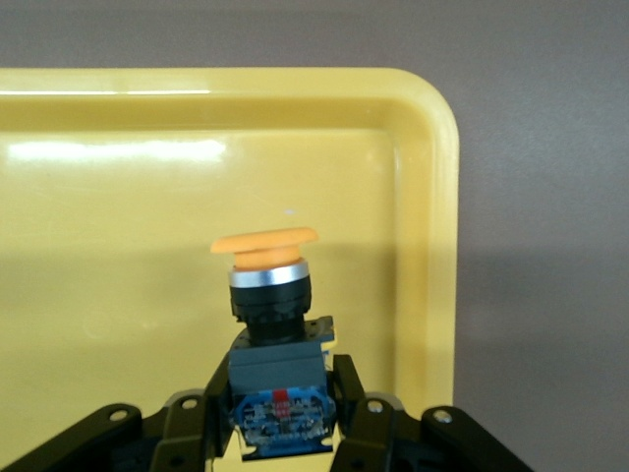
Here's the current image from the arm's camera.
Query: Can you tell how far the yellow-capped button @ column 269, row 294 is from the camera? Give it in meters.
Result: The yellow-capped button @ column 269, row 294 sits about 0.130 m away.
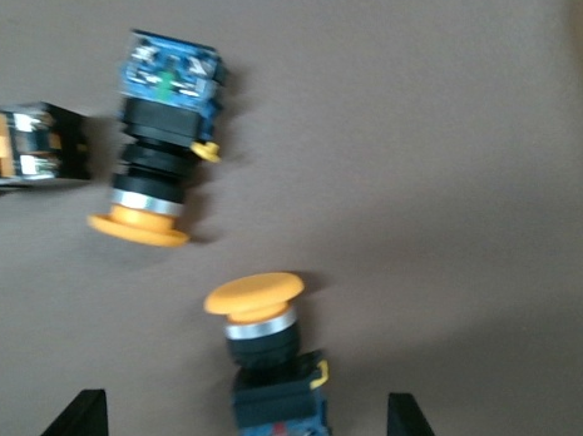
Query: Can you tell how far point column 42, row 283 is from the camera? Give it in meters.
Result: Point column 42, row 283 sits about 0.218 m away.
